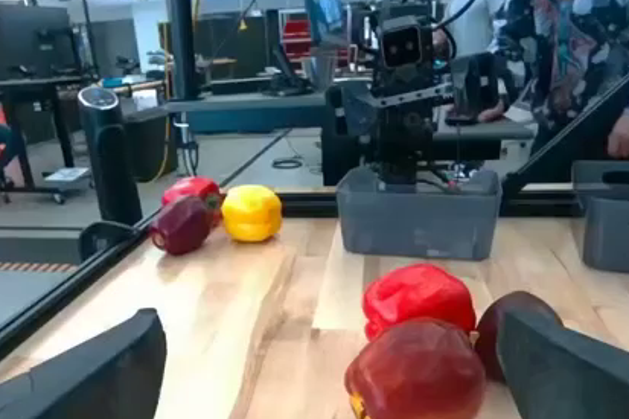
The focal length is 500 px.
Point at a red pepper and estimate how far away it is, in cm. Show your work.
Position in the image: (416, 293)
Edges: (362, 304), (470, 295)
Apparent size = √((470 − 362)² + (304 − 295)²) = 108 px
True size ≈ 8.7 cm
Distance = focal length × true size / apparent size = 500 × 8.7 / 108 = 40.3 cm
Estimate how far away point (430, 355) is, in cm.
30.4
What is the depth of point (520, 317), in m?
0.10
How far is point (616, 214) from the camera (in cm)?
51.1
